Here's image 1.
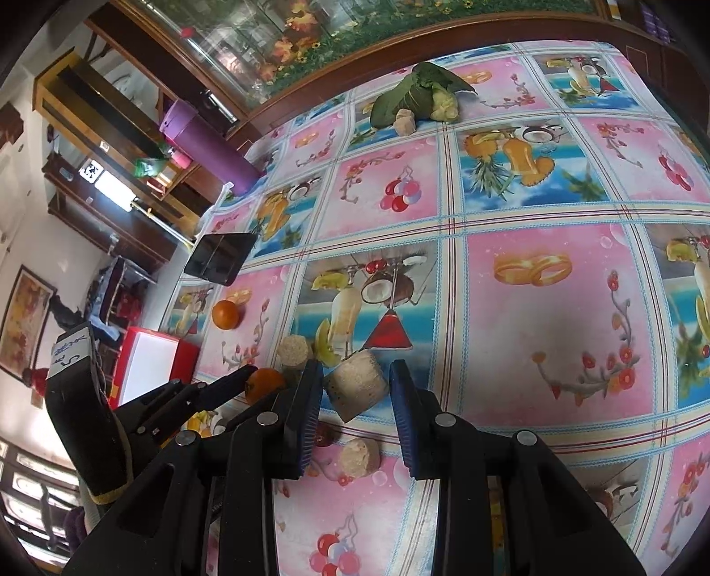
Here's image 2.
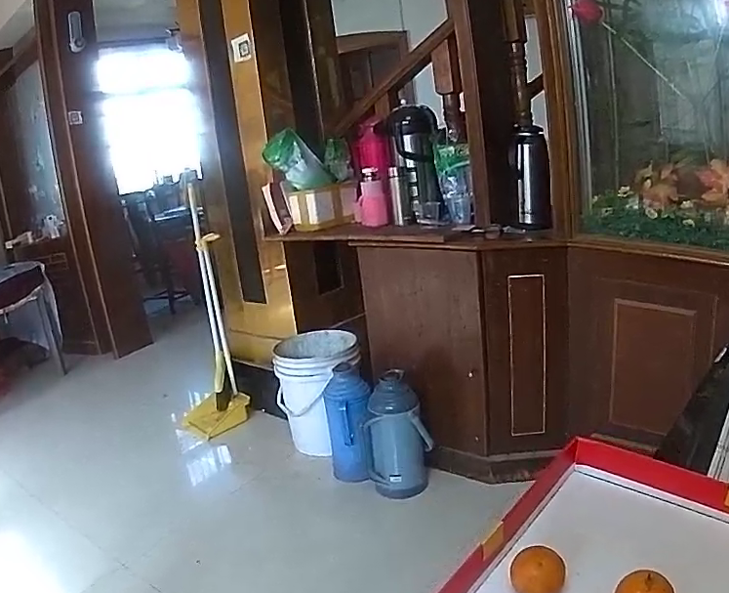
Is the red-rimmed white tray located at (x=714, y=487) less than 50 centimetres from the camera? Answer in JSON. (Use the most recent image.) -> {"value": true}
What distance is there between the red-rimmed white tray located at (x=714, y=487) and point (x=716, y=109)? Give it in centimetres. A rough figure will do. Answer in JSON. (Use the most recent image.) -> {"value_cm": 129}
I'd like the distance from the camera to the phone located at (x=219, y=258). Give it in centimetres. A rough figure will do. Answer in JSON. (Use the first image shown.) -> {"value_cm": 35}
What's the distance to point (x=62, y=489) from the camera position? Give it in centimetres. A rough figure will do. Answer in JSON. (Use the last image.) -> {"value_cm": 203}
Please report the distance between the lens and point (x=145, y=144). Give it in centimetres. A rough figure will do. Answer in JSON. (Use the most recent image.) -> {"value_cm": 427}
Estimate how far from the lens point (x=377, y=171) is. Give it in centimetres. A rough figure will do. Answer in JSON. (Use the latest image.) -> {"value_cm": 189}
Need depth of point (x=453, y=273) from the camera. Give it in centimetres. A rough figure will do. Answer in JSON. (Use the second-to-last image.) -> {"value_cm": 18}
